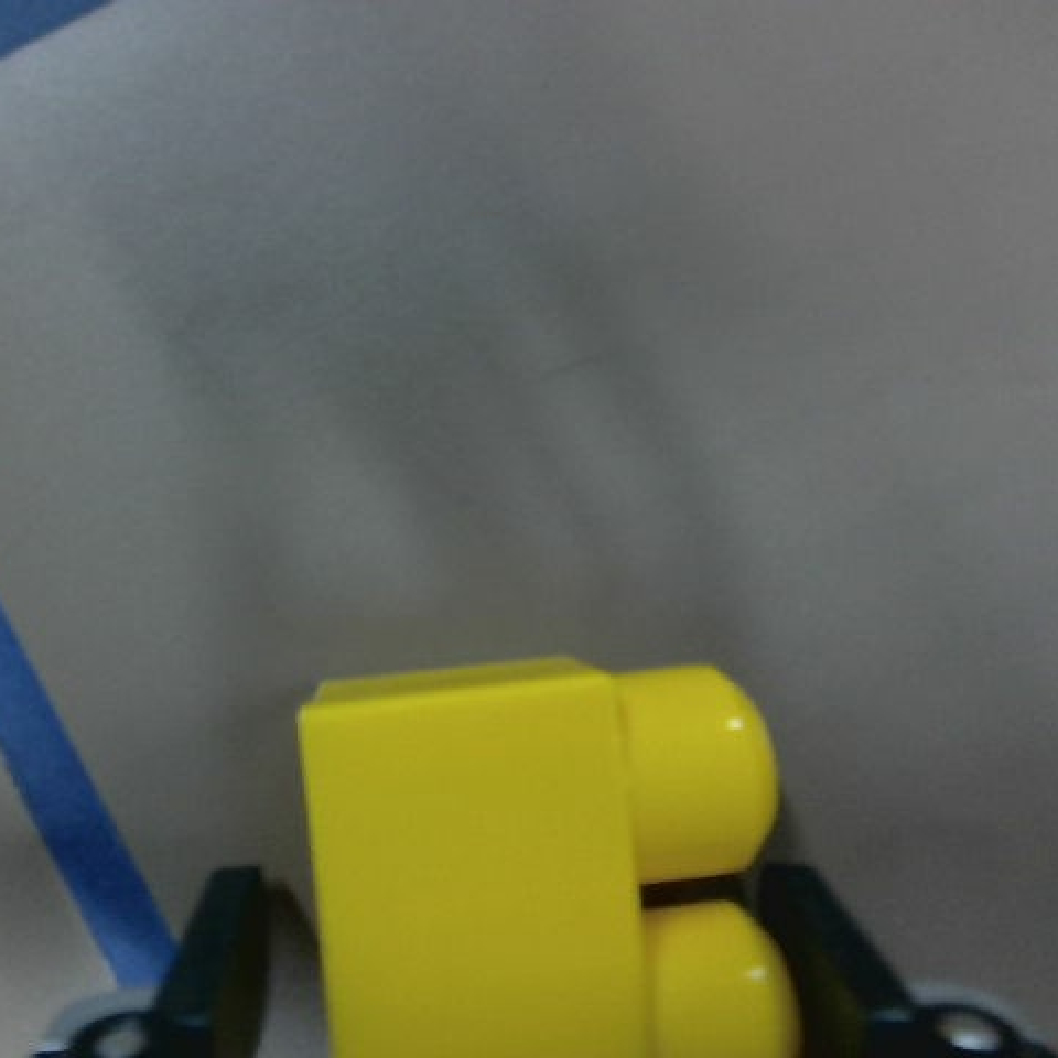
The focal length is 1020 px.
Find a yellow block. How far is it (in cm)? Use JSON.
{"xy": [494, 805], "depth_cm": 12.8}
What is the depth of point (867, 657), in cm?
15.7
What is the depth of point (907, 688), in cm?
15.7
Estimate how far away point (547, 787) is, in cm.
12.9
